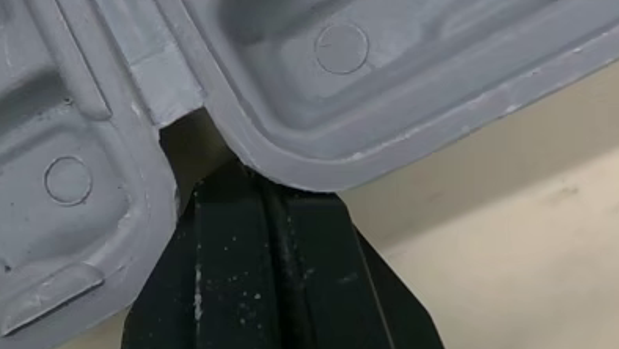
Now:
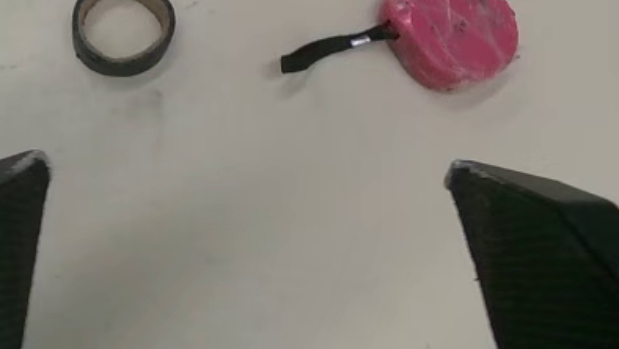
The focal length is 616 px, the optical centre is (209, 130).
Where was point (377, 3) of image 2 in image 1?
out of view
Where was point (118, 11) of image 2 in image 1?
out of view
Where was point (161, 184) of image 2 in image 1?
out of view
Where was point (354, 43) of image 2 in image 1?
out of view
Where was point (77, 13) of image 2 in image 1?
out of view
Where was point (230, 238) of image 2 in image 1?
out of view
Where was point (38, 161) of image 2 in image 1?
on the gripper
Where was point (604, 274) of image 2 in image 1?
on the gripper
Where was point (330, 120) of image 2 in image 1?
out of view
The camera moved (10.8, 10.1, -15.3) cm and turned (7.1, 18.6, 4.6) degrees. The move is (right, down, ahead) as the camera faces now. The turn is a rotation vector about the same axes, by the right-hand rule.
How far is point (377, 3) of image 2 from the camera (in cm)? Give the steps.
In image 1: out of view, so can't triangulate
Estimated depth ~ 29.3 cm
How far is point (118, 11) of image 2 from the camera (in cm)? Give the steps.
In image 1: out of view, so can't triangulate
Estimated depth ~ 26.6 cm
